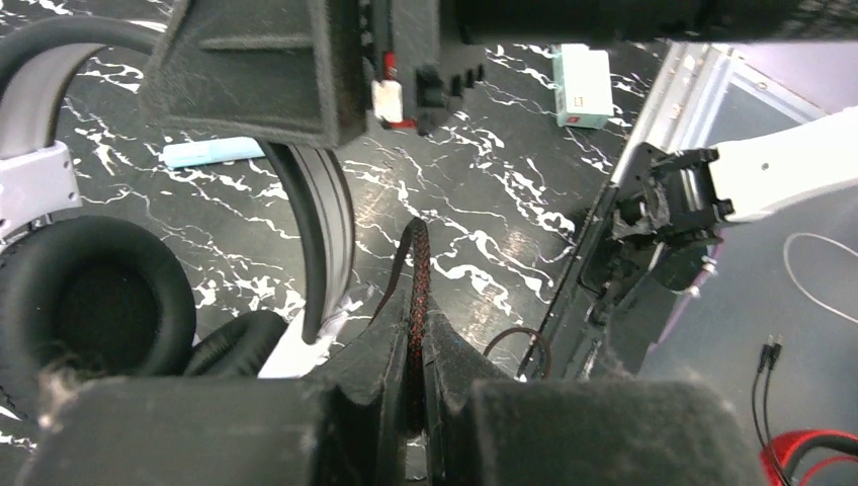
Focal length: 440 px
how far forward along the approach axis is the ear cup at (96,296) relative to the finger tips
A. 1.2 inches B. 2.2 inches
A
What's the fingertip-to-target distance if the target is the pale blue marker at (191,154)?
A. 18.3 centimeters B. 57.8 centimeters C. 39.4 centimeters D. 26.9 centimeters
C
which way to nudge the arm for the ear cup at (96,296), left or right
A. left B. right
A
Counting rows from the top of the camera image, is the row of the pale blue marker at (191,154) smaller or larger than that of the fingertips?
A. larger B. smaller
B
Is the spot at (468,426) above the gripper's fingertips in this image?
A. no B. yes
A
